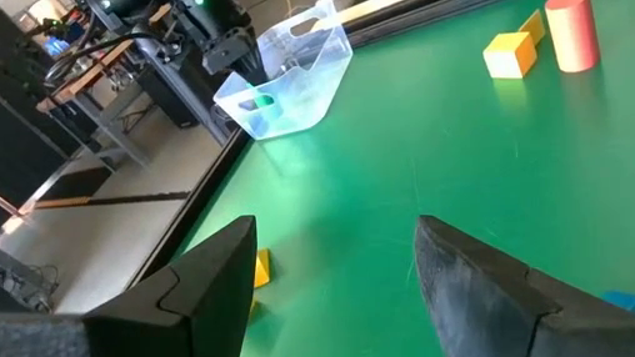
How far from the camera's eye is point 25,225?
3931 millimetres

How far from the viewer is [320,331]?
292 millimetres

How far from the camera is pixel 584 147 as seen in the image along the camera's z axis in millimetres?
284

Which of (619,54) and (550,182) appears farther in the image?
(619,54)

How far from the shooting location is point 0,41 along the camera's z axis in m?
3.31

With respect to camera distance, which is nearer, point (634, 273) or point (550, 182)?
point (634, 273)

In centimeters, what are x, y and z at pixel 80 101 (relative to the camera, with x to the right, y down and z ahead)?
(-180.7, -58.6, 299.3)

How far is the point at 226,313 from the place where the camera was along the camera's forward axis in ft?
0.25

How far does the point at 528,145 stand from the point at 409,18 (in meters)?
0.31

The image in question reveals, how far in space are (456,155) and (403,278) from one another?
0.12 meters

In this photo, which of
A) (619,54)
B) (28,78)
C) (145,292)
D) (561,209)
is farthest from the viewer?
(28,78)

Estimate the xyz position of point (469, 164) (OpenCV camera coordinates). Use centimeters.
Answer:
(12.2, -1.2, 33.0)

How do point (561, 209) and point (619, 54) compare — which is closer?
point (561, 209)

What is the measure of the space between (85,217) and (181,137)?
3.276 ft

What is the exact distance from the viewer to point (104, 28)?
45.7cm

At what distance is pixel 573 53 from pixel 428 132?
13.0cm

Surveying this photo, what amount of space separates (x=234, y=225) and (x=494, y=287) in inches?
2.29

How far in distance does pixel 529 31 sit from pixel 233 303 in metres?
0.40

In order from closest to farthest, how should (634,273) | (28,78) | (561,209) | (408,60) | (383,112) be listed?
(634,273) → (561,209) → (383,112) → (408,60) → (28,78)

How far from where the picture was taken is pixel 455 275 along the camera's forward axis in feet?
0.28

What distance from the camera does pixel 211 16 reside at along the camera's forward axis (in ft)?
1.43

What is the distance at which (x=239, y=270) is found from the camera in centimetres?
8.4

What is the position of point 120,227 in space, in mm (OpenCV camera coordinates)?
(-1345, 337, 2722)
